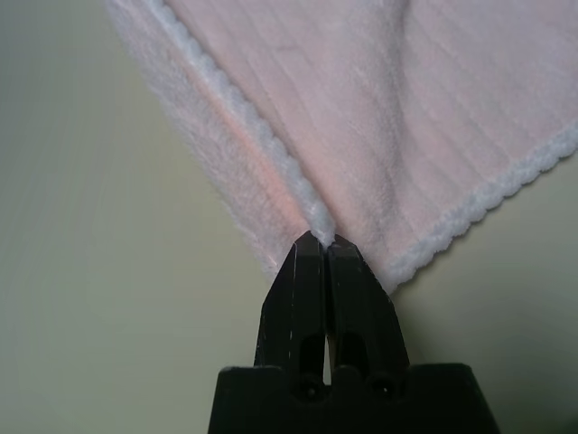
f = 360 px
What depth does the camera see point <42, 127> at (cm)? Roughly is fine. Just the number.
18
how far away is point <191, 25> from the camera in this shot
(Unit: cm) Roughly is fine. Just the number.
17
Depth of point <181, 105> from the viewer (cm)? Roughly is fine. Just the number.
16
